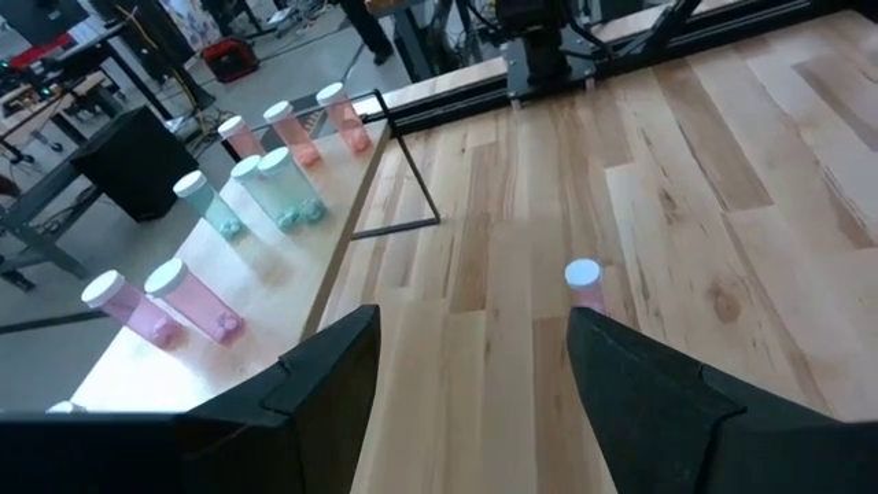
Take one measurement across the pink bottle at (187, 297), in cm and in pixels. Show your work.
True size ≈ 6.8 cm
Opposite edges: (156, 268), (231, 340)
Size in pixels = √((231 - 156)² + (340 - 268)²) = 104 px
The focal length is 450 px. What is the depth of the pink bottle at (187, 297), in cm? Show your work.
Depth = focal length × true size / size in pixels = 450 × 6.8 / 104 = 29.4 cm
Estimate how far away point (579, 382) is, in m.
0.099
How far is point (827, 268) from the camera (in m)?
0.340
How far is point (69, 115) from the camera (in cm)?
330.9
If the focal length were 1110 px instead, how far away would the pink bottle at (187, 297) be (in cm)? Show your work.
Depth = focal length × true size / size in pixels = 1110 × 6.8 / 104 = 72.6 cm
